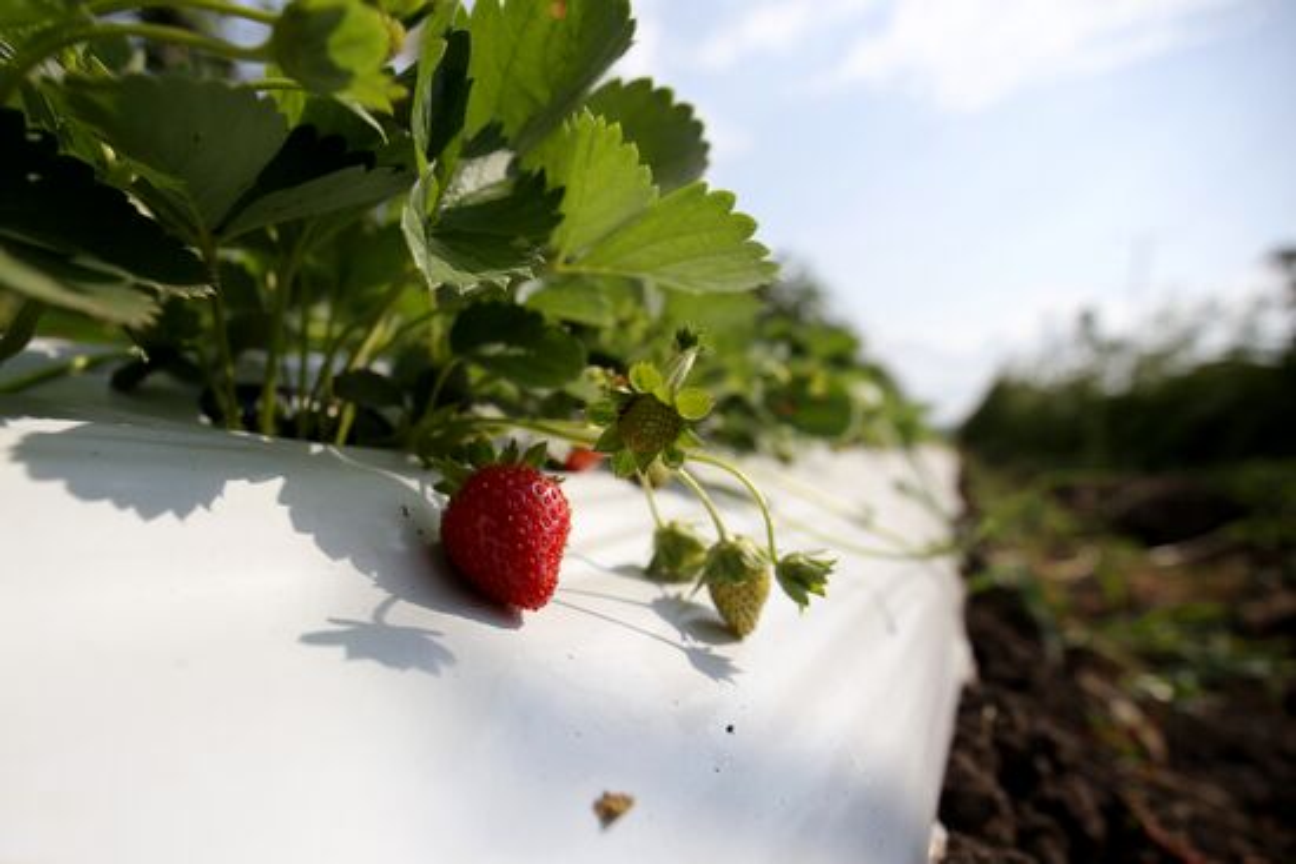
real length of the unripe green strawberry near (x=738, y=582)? about 0.027 m
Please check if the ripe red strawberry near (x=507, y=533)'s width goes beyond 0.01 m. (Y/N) Y
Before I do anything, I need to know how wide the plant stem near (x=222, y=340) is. about 0.003 m
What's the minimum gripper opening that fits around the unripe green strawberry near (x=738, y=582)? about 0.017 m
